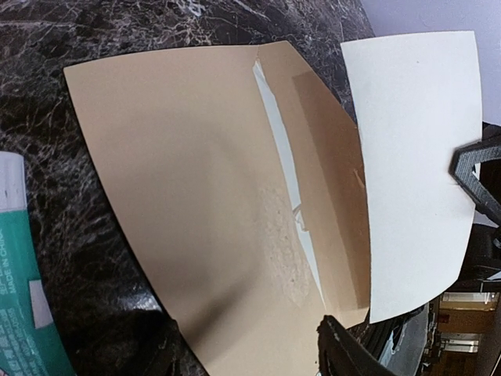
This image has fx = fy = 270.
### Sweeping your gaze up the frame from its lower edge, which would you notice first, the envelope at <225, 149> or the teal glue stick at <23, 295>?
the teal glue stick

### Reading the picture like a line of English text, which of the envelope at <225, 149> or the teal glue stick at <23, 295> would you reach last?
the envelope

### From this camera angle, which side of the envelope at <225, 149> should you search to find the teal glue stick at <23, 295>: right or left?
left

### If the robot collected items in top-down order as shown in the photo, which of the envelope at <225, 149> or the teal glue stick at <23, 295> would be collected later?
the teal glue stick

